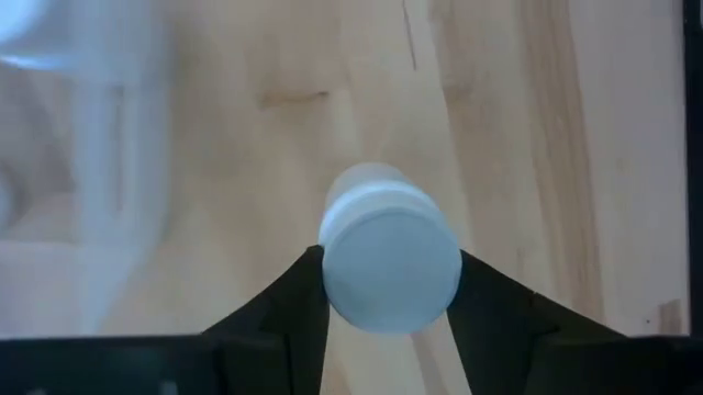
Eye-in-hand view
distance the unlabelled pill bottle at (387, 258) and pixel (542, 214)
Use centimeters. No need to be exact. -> 14 cm
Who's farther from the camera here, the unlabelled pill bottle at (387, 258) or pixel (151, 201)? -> pixel (151, 201)
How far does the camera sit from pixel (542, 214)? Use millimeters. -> 190 mm
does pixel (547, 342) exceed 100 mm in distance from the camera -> nope
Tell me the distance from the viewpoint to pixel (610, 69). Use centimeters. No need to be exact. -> 18 cm
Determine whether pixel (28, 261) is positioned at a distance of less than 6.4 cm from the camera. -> nope
